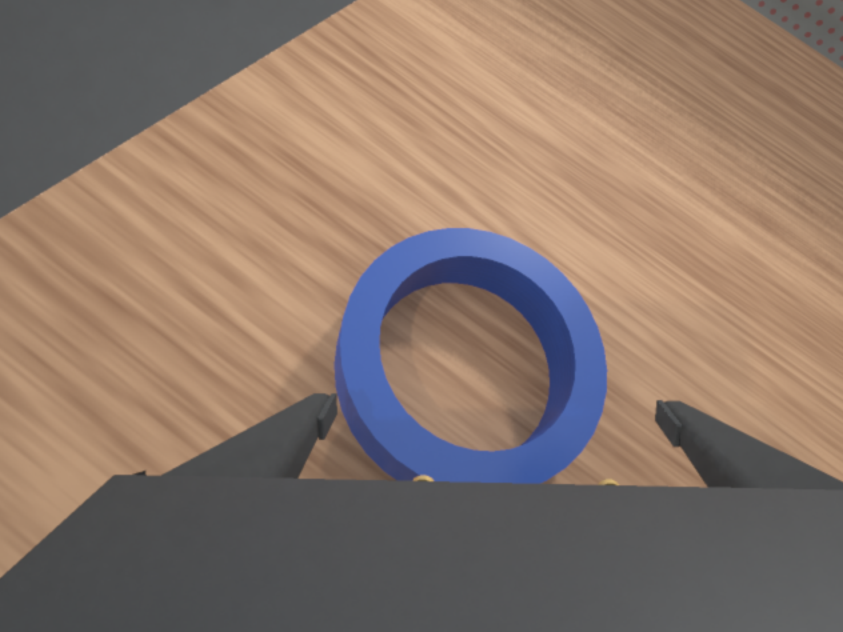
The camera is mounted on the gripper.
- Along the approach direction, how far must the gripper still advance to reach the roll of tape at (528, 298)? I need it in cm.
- 7.1 centimeters
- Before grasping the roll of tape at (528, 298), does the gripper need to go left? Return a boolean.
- false
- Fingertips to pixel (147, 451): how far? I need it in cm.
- 11.4 centimeters
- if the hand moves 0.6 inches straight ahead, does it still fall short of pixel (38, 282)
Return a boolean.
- true
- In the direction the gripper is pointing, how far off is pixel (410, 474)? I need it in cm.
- 0.8 centimeters
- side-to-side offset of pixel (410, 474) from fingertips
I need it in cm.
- left by 2.7 centimeters
